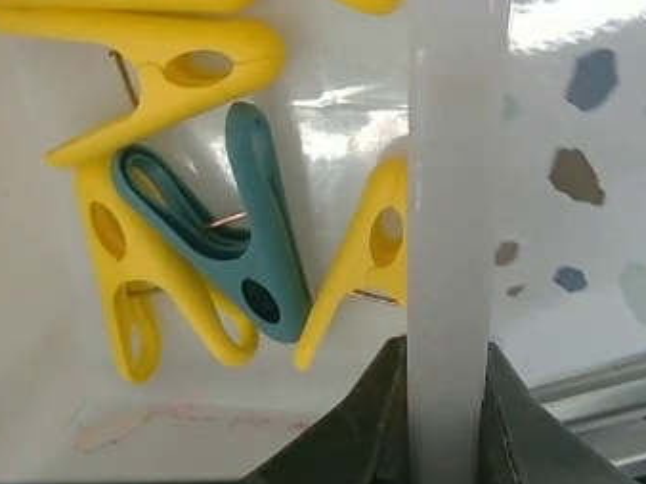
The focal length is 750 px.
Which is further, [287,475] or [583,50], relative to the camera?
[583,50]

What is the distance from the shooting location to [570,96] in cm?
18.1

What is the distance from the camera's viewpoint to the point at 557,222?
197mm

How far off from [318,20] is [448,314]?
10.0 cm

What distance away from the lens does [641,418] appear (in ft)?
0.74

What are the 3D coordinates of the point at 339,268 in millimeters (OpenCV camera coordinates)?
(4, 7, 188)

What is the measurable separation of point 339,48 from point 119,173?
0.199ft

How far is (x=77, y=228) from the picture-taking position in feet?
0.70

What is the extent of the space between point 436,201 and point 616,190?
120mm

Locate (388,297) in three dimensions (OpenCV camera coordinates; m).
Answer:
(0.017, 0.014, 0.190)

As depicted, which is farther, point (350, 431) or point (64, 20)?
point (64, 20)

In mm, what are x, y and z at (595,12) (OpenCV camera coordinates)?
(64, -54, 171)

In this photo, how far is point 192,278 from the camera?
203 millimetres

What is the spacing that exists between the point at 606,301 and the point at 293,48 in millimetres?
111

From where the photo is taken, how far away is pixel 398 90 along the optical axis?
7.04 inches

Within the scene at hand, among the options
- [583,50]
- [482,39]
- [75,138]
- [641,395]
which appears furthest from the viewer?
[641,395]

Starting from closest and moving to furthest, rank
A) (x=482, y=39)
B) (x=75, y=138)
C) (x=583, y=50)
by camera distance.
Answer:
(x=482, y=39) → (x=583, y=50) → (x=75, y=138)

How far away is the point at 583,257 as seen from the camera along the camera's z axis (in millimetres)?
201

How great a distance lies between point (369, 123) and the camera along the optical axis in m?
0.18

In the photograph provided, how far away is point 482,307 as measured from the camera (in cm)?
9.4

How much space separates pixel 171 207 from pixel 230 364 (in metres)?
0.05

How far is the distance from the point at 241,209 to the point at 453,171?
0.388 feet
